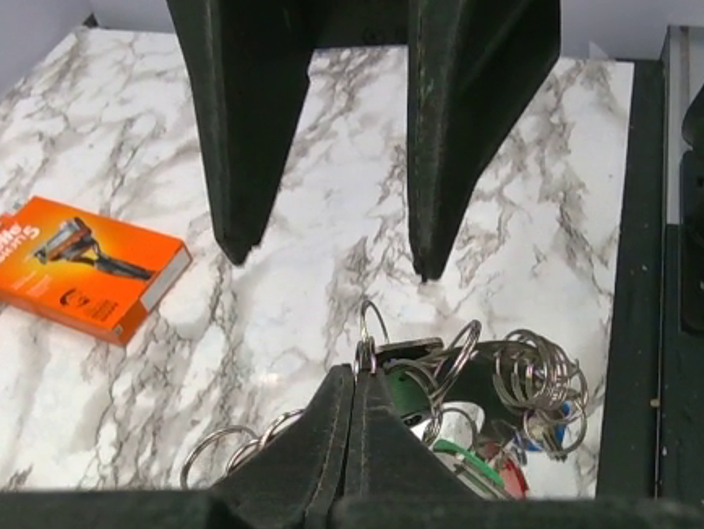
camera to pixel (659, 393) distance pls
Tell me briefly.
Roughly 421 mm from the viewpoint.
hey which is further back, pixel (544, 106) or the orange Gillette box at (64, 266)
Tell me briefly.
The more distant is pixel (544, 106).
please estimate depth for pixel (377, 485)
Tell me briefly.
79 mm, roughly.
Could you estimate how far pixel (174, 401) is from the camera? Tell me briefly.
Close to 467 mm.
